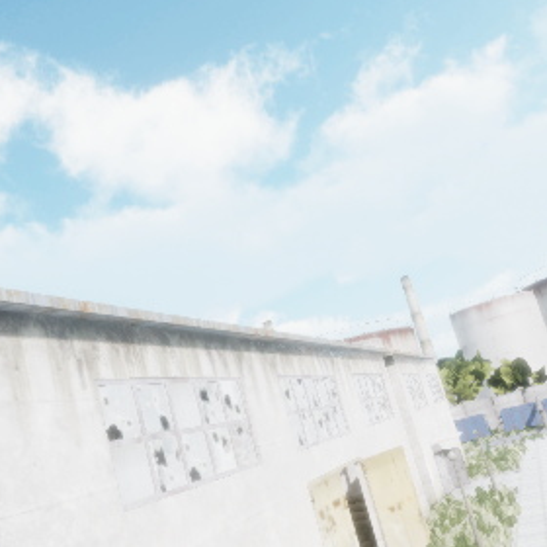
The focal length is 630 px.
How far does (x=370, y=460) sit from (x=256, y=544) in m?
9.82

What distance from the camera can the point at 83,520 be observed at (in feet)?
26.6

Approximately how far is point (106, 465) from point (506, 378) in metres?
67.2

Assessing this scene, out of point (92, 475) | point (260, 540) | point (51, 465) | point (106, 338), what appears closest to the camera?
point (51, 465)

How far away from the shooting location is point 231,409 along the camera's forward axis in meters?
32.9

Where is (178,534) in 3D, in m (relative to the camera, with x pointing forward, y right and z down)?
(10.07, -1.63, 4.45)

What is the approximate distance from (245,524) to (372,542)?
14870 mm

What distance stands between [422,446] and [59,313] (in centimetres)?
2742

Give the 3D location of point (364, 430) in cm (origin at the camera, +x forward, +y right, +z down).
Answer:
(2316, 327, 600)

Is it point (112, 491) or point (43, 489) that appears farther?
point (112, 491)

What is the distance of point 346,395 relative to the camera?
22570 millimetres

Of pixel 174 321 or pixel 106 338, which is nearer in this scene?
pixel 106 338

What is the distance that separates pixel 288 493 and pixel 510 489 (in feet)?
68.3

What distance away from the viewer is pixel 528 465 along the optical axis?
38267mm

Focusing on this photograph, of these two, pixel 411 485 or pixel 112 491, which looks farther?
pixel 411 485

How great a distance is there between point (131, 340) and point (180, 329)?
1.71 metres

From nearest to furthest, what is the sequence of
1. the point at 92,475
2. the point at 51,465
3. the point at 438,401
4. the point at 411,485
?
the point at 51,465
the point at 92,475
the point at 411,485
the point at 438,401

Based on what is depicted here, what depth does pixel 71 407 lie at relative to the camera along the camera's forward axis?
8.75 meters

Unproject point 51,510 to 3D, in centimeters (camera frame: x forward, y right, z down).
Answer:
(767, -291, 313)

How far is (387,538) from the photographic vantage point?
2065cm

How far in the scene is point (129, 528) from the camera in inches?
353

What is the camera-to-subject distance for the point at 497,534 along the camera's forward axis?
21895mm

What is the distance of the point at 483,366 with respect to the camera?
246 ft
